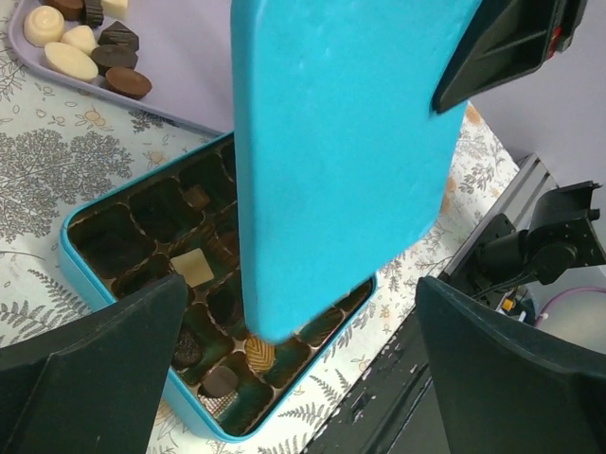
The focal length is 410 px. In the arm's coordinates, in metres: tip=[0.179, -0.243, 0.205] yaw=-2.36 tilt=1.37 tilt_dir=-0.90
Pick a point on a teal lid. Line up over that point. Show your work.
Teal lid: at (345, 142)
Spot straight below the gripper: (174, 358)
Offset right in the picture ≈ 0.023 m
Offset up in the picture ≈ 0.073 m
Picture right, in the arm's axes = (cos(yaw), sin(yaw)) = (cos(-2.36), sin(-2.36)) = (-0.710, -0.704)
Picture up, in the arm's axes = (-sin(yaw), cos(yaw)) = (0.704, -0.710)
Move = offset right × picture right + offset up × picture up = 0.023 × (-0.710, -0.704) + 0.073 × (0.704, -0.710) = (0.035, -0.068) m
Goal = tip + move = (0.179, -0.243) + (0.035, -0.068) = (0.214, -0.311) m
Distance to move = √(0.035² + (-0.068)²) = 0.076 m
Lined up before moving (within 0.02 m)? 0.076 ≥ 0.02, so no
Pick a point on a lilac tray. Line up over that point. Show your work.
Lilac tray: at (180, 27)
Spot straight below the gripper: (174, 358)
Offset right in the picture ≈ -0.046 m
Offset up in the picture ≈ 0.322 m
Picture right, in the arm's axes = (cos(yaw), sin(yaw)) = (cos(-2.36), sin(-2.36)) = (-0.710, -0.704)
Picture up, in the arm's axes = (-sin(yaw), cos(yaw)) = (0.704, -0.710)
Move = offset right × picture right + offset up × picture up = -0.046 × (-0.710, -0.704) + 0.322 × (0.704, -0.710) = (0.259, -0.196) m
Goal = tip + move = (0.179, -0.243) + (0.259, -0.196) = (0.438, -0.439) m
Distance to move = √(0.259² + (-0.196)²) = 0.325 m
Lined up before moving (within 0.02 m)? 0.325 ≥ 0.02, so no
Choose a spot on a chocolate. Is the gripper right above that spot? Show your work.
Chocolate: at (116, 35)
Spot straight below the gripper: (174, 358)
Offset right in the picture ≈ -0.096 m
Offset up in the picture ≈ 0.265 m
Picture right, in the arm's axes = (cos(yaw), sin(yaw)) = (cos(-2.36), sin(-2.36)) = (-0.710, -0.704)
Picture up, in the arm's axes = (-sin(yaw), cos(yaw)) = (0.704, -0.710)
Move = offset right × picture right + offset up × picture up = -0.096 × (-0.710, -0.704) + 0.265 × (0.704, -0.710) = (0.255, -0.121) m
Goal = tip + move = (0.179, -0.243) + (0.255, -0.121) = (0.434, -0.364) m
Distance to move = √(0.255² + (-0.121)²) = 0.282 m
Lined up (within 0.02 m)? 0.282 ≥ 0.02, so no
